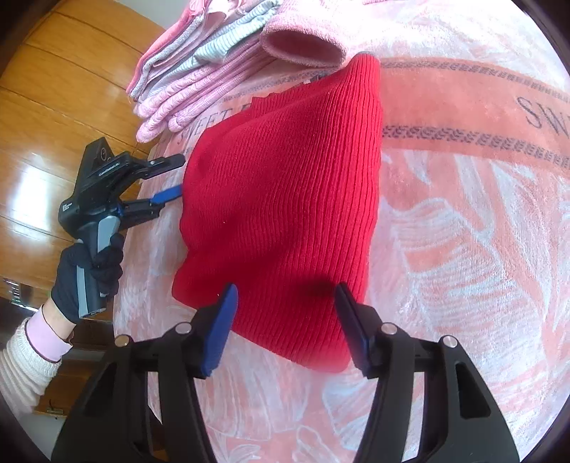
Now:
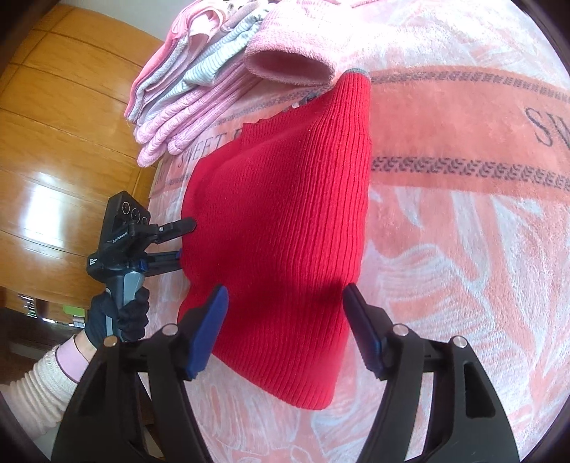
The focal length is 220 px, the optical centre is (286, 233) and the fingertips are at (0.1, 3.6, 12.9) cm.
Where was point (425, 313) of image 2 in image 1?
[440, 261]
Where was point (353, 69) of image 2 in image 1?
[366, 52]
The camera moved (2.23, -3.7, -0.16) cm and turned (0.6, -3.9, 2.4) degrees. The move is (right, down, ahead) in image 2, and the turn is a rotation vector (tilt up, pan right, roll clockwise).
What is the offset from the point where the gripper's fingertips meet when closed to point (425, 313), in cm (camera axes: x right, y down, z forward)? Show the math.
In image 1: (440, 261)
Lens distortion: too large to triangulate
Depth by eye ≈ 11.7 cm
Right of the camera ≈ 9.2 cm
Down from the camera ≈ 5.3 cm
Offset = (right, down, depth) - fingertips = (9.2, 5.3, 11.7) - (0.1, 3.6, 12.9) = (9.1, 1.7, -1.2) cm
Would the fingertips close on that exact spot? no
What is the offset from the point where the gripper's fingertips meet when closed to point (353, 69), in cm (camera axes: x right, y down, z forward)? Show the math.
In image 1: (366, 52)
Lens distortion: too large to triangulate
Depth by eye ≈ 15.5 cm
Right of the camera ≈ 6.2 cm
Down from the camera ≈ -15.2 cm
Offset = (right, down, depth) - fingertips = (6.2, -15.2, 15.5) - (0.1, 3.6, 12.9) = (6.1, -18.8, 2.6) cm
Would the fingertips close on that exact spot? no
